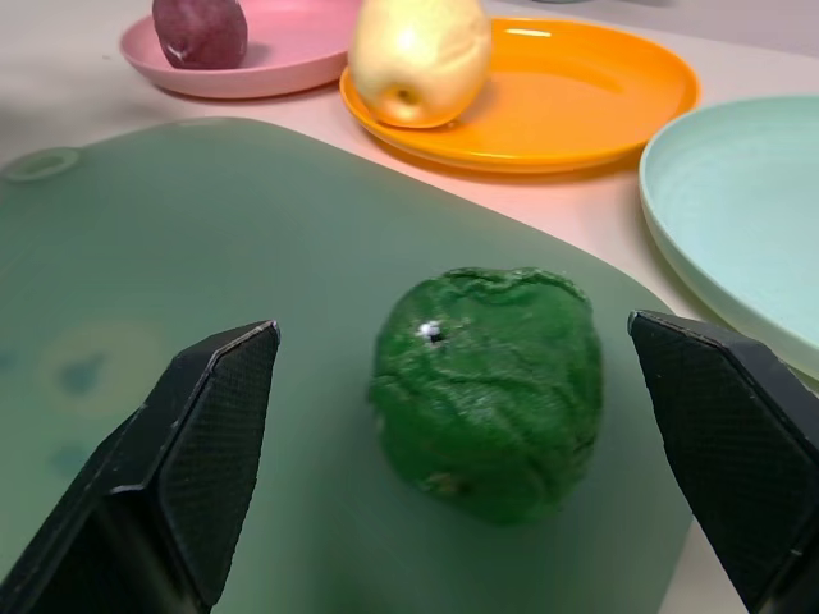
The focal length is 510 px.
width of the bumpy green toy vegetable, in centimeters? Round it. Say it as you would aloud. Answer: five centimetres
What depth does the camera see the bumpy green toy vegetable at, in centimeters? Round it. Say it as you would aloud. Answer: ten centimetres
